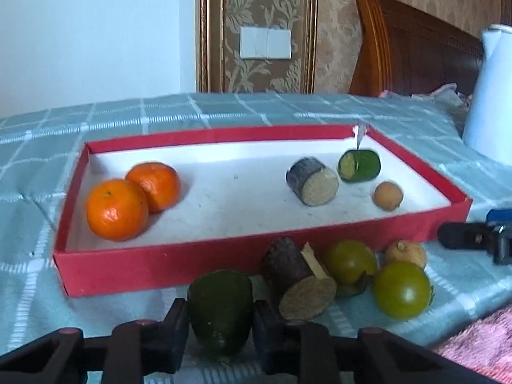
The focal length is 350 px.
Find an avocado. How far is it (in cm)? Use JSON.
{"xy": [219, 298], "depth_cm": 13.5}
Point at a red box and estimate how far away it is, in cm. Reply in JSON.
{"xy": [237, 203], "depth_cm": 28.6}
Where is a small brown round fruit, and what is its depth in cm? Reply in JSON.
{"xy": [388, 197], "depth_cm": 27.4}
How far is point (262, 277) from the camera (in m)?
0.195
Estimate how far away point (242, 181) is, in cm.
32.0
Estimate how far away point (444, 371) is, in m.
0.064
